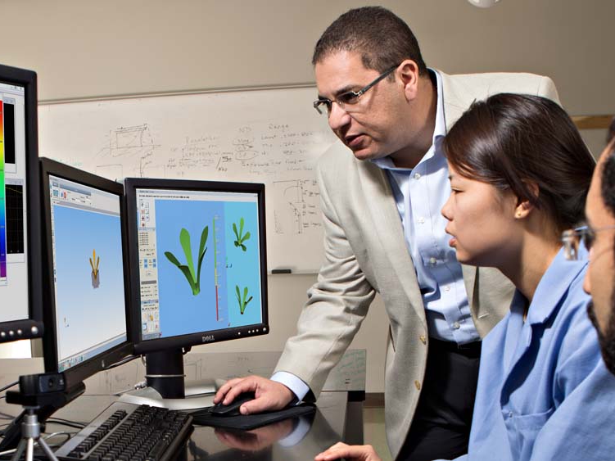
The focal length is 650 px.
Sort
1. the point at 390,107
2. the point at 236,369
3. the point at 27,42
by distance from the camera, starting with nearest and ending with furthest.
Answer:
the point at 390,107
the point at 236,369
the point at 27,42

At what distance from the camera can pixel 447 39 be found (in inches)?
147

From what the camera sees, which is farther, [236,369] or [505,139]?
[236,369]

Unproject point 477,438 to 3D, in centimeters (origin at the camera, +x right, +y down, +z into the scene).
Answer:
(30, 36, 113)

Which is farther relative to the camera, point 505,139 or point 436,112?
point 436,112

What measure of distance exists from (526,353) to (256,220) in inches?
31.9

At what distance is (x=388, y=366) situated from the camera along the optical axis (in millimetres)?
1569

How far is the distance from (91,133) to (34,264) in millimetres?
3485

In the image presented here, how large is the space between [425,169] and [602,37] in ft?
8.69

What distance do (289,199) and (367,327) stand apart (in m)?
0.89

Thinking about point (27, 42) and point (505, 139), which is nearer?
point (505, 139)

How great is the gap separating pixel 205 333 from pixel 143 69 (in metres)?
3.00

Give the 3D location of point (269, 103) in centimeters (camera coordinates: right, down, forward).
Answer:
(-23, -76, 393)

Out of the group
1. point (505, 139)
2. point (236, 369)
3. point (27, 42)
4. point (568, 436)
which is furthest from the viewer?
point (27, 42)

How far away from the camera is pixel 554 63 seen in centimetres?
362

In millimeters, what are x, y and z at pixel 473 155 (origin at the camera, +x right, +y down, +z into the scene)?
(289, -129, 1126)

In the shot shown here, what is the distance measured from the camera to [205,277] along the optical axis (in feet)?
4.93

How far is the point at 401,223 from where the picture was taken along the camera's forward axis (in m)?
1.52

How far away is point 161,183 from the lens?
4.65 feet

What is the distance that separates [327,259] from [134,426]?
76 cm

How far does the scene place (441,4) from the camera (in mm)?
3728

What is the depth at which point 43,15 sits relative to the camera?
4.22 m

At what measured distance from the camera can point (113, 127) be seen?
4119 mm
